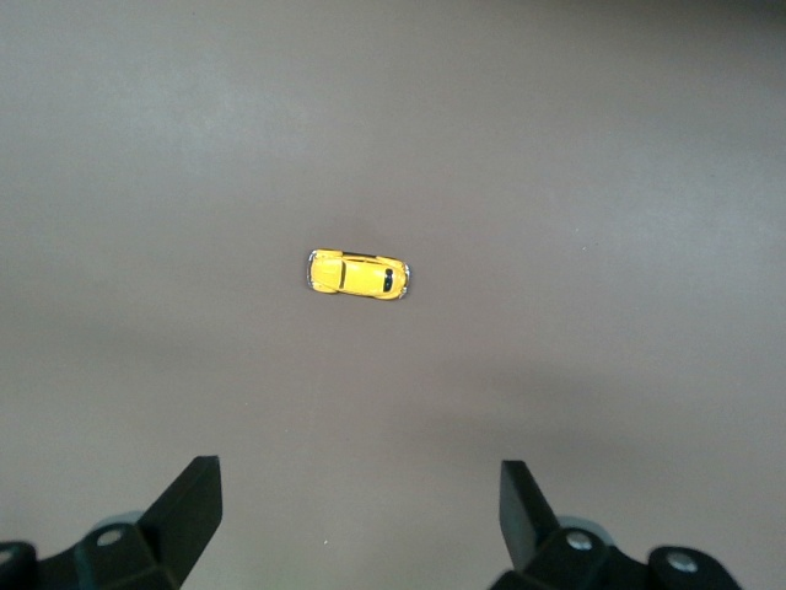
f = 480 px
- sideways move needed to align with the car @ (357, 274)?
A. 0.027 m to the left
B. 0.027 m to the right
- A
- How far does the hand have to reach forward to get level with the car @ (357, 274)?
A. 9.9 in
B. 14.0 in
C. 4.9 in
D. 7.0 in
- B
